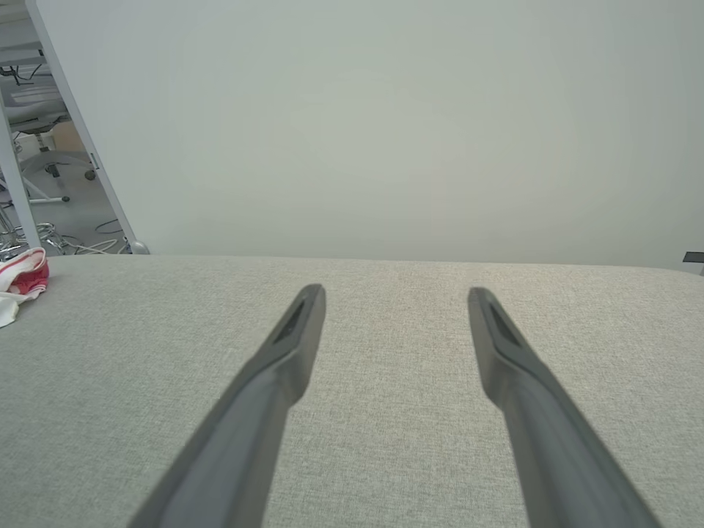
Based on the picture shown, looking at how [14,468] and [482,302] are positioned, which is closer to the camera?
[482,302]

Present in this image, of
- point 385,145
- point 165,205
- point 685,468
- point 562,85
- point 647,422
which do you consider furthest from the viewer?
point 165,205

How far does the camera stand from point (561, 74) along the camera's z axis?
1.562ft

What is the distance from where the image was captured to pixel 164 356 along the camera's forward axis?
0.343m

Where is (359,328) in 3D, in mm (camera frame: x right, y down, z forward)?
(8, 62, 349)

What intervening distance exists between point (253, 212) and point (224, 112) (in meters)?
0.195

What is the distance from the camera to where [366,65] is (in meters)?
0.549

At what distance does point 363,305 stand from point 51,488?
27.5cm

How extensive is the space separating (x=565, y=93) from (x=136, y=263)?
66.5cm

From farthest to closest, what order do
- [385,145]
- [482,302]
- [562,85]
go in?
[385,145], [562,85], [482,302]

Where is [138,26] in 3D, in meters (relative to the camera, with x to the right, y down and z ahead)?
(-0.362, -0.405, 0.623)

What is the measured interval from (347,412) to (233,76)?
59.0cm

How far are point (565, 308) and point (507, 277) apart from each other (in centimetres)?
7.9

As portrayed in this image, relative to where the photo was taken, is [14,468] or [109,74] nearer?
[14,468]

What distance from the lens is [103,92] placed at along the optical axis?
2.341 feet

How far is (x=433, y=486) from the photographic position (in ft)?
0.708

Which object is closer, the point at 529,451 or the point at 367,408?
the point at 529,451

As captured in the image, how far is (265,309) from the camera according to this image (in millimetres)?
391

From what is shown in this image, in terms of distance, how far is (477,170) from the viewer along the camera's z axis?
0.581 meters

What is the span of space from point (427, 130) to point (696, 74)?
1.221 feet

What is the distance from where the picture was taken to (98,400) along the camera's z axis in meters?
0.306

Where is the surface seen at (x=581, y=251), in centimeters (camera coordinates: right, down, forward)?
(40.6, -2.1, 59.8)

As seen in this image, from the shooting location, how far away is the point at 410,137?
0.586 meters
